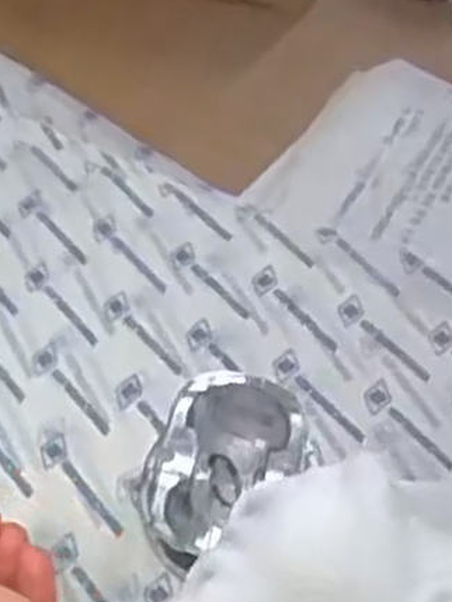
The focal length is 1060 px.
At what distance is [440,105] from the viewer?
0.65 metres

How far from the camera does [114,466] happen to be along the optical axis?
503mm

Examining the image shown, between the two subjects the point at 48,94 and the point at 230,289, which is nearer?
the point at 230,289

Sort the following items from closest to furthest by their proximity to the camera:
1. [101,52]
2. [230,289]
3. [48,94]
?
[230,289] < [48,94] < [101,52]

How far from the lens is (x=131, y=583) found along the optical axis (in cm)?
47.3

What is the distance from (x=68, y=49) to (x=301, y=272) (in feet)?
0.92

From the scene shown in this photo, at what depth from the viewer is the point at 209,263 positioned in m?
0.56

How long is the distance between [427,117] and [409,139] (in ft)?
0.07

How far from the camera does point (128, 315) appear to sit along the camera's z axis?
0.55 m

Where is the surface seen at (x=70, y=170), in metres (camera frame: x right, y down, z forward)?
(-0.089, -0.075, 0.599)

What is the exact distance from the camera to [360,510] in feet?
0.96

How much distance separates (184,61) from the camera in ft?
2.32

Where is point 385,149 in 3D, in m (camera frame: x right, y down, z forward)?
(0.095, -0.091, 0.633)

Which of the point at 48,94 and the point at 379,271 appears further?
the point at 48,94

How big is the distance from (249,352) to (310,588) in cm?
26.1

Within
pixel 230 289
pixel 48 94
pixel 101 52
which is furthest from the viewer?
pixel 101 52

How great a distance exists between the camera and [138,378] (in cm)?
52.6

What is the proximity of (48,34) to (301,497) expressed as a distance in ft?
1.69

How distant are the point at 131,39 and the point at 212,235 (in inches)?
8.23

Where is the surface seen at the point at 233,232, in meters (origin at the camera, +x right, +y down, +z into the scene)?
(0.004, -0.037, 0.569)

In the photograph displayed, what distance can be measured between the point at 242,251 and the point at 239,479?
0.438 feet

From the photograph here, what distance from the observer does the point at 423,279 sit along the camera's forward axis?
549 millimetres
